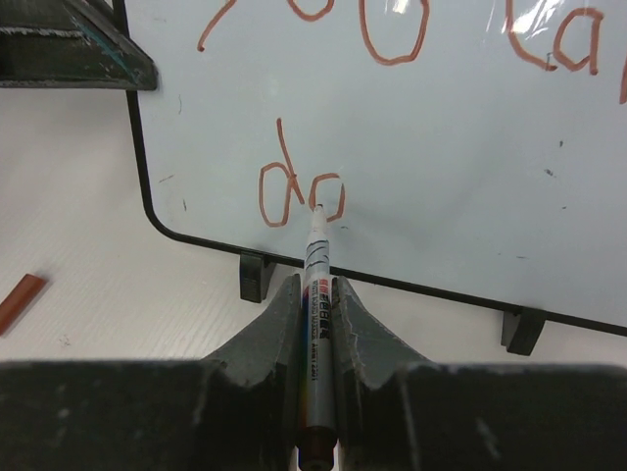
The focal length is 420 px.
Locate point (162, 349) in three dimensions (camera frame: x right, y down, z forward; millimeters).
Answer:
(-91, 69, 256)

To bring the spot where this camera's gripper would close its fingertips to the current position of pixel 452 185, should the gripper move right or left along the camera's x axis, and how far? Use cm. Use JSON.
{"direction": "right", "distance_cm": 6.7}

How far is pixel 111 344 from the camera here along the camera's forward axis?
0.845 feet

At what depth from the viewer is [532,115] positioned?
0.18m

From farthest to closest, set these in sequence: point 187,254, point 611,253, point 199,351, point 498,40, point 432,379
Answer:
point 187,254 > point 199,351 > point 611,253 > point 498,40 > point 432,379

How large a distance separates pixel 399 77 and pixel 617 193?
0.11 meters

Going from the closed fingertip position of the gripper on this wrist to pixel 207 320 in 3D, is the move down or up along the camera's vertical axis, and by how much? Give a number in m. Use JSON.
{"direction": "down", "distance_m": 0.035}

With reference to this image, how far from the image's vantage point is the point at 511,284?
0.23 metres

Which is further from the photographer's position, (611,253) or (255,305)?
(255,305)

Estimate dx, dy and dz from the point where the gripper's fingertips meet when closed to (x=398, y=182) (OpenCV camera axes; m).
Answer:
(0.041, -0.044, 0.063)

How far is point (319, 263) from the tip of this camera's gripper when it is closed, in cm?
1.5

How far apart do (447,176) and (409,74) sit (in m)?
0.05

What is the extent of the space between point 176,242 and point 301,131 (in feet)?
0.41

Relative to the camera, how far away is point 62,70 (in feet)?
0.67

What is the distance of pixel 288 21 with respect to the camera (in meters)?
0.18

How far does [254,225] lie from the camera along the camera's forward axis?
244 millimetres

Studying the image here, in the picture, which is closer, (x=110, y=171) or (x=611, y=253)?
(x=611, y=253)

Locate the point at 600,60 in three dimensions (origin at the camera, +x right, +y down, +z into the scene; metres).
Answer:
(0.115, -0.070, 0.166)

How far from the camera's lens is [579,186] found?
0.631 ft

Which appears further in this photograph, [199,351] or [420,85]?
[199,351]

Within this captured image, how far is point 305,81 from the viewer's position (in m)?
0.20

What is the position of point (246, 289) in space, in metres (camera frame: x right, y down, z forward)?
(-0.040, 0.033, 0.258)

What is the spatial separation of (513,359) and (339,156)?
162 mm

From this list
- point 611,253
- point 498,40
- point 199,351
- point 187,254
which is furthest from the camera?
point 187,254

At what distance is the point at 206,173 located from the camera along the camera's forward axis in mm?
233

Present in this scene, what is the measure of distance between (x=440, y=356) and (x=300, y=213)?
0.395 ft

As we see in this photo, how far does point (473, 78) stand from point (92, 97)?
11.07 inches
